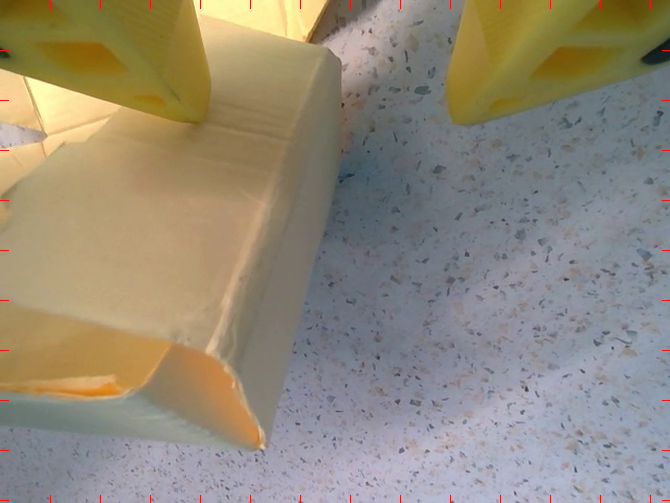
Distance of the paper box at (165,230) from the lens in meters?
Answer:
0.074
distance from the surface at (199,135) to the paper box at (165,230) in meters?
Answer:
0.026
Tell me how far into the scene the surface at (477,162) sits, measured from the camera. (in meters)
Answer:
0.135
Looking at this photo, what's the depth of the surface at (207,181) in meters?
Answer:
0.081
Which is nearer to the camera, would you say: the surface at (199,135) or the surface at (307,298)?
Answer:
surface at (199,135)
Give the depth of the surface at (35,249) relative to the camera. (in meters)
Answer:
0.072
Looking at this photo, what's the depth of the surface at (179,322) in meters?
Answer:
0.064
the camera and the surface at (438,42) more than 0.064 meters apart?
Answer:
Yes
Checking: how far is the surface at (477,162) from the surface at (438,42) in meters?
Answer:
0.040
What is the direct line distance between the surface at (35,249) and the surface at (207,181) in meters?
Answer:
0.033
